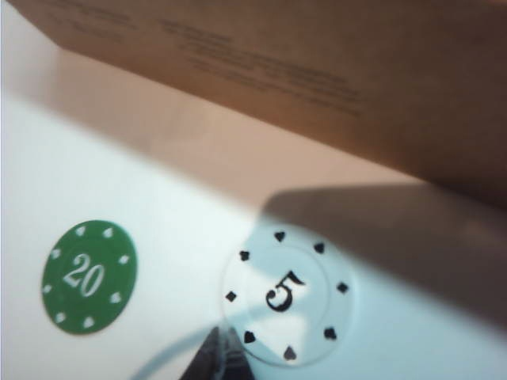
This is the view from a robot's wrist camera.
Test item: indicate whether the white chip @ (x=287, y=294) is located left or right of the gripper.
Right
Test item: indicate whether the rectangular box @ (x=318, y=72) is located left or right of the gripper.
Right
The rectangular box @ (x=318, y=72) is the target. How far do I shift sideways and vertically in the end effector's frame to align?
Right: 2.1 centimetres, then up: 6.3 centimetres
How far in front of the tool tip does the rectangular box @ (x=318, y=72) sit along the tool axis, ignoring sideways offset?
1.4 centimetres
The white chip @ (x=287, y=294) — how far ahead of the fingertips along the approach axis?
1.1 centimetres
